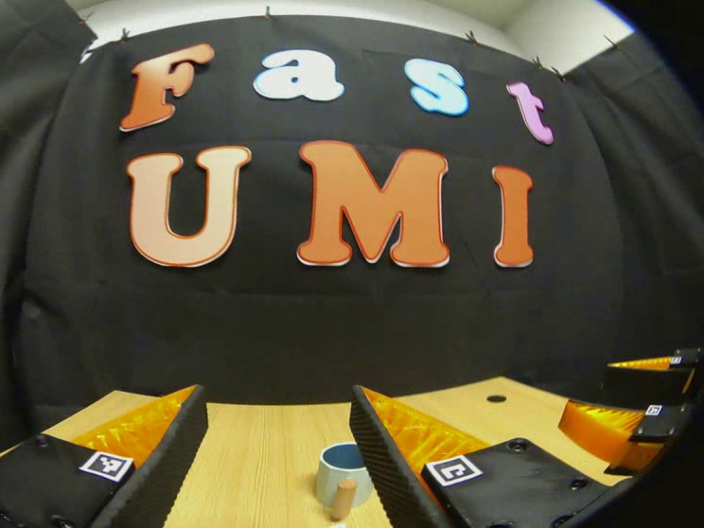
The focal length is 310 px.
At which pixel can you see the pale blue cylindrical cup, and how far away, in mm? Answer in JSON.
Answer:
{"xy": [340, 471], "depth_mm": 281}

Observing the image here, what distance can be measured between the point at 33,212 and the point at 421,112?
1.028 m

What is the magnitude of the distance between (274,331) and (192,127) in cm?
54.0

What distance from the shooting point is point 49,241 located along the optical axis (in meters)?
0.439

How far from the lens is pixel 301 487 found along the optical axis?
0.332m

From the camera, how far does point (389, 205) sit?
2.059 ft

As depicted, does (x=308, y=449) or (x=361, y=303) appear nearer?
(x=308, y=449)

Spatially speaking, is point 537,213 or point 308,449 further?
point 537,213

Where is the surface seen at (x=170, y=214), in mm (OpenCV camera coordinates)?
(-367, -119, 532)

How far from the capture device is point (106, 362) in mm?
501

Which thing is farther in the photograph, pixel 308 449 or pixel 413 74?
pixel 413 74

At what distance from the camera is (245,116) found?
56.1 centimetres

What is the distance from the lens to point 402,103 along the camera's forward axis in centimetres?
65.2

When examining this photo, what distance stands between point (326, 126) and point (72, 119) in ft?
2.231

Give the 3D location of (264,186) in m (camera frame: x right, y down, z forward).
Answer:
(-0.173, -0.180, 0.579)

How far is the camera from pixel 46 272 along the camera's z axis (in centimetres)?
43.6

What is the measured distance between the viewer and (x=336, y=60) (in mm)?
612

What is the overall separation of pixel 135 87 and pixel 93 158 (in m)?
0.243
